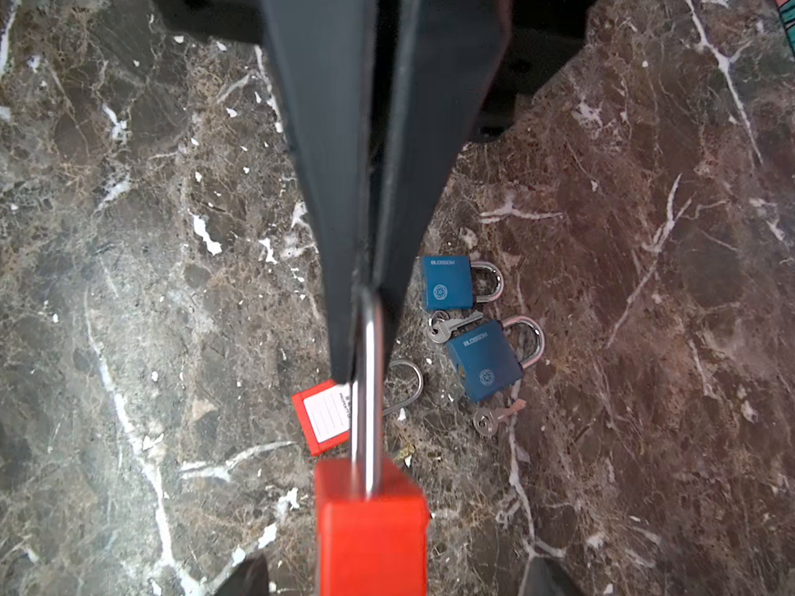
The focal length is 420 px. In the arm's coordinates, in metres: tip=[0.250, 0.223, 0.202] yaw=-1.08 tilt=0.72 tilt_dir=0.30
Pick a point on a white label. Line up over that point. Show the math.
White label: at (329, 407)
Spot straight below the gripper: (388, 580)
Gap right in the image ≈ -0.009 m
Gap up in the image ≈ 0.050 m
Image right, in the arm's axes = (cos(yaw), sin(yaw)) = (cos(-1.08), sin(-1.08)) = (0.471, -0.882)
Image up, in the arm's axes = (-sin(yaw), cos(yaw)) = (0.882, 0.471)
Move = gap right · image right + gap up · image up = -0.009 · (0.471, -0.882) + 0.050 · (0.882, 0.471) = (0.040, 0.031) m
Goal = tip + move = (0.250, 0.223) + (0.040, 0.031) = (0.290, 0.254) m
Distance to move = √(0.040² + 0.031²) = 0.051 m
Lined up before moving (within 0.02 m)? 0.051 ≥ 0.02, so no
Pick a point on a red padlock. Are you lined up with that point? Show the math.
Red padlock: at (370, 506)
Spot straight below the gripper: (388, 580)
Gap right in the image ≈ -0.007 m
Gap up in the image ≈ 0.017 m
Image right, in the arm's axes = (cos(yaw), sin(yaw)) = (cos(-1.08), sin(-1.08)) = (0.471, -0.882)
Image up, in the arm's axes = (-sin(yaw), cos(yaw)) = (0.882, 0.471)
Move = gap right · image right + gap up · image up = -0.007 · (0.471, -0.882) + 0.017 · (0.882, 0.471) = (0.012, 0.014) m
Goal = tip + move = (0.250, 0.223) + (0.012, 0.014) = (0.262, 0.237) m
Distance to move = √(0.012² + 0.014²) = 0.018 m
Lined up (within 0.02 m)? 0.018 < 0.02, so yes
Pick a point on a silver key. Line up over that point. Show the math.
Silver key: at (442, 323)
Spot straight below the gripper: (388, 580)
Gap right in the image ≈ 0.071 m
Gap up in the image ≈ 0.109 m
Image right, in the arm's axes = (cos(yaw), sin(yaw)) = (cos(-1.08), sin(-1.08)) = (0.471, -0.882)
Image up, in the arm's axes = (-sin(yaw), cos(yaw)) = (0.882, 0.471)
Move = gap right · image right + gap up · image up = 0.071 · (0.471, -0.882) + 0.109 · (0.882, 0.471) = (0.130, -0.011) m
Goal = tip + move = (0.250, 0.223) + (0.130, -0.011) = (0.380, 0.212) m
Distance to move = √(0.130² + (-0.011)²) = 0.130 m
Lined up before moving (within 0.02 m)? 0.130 ≥ 0.02, so no
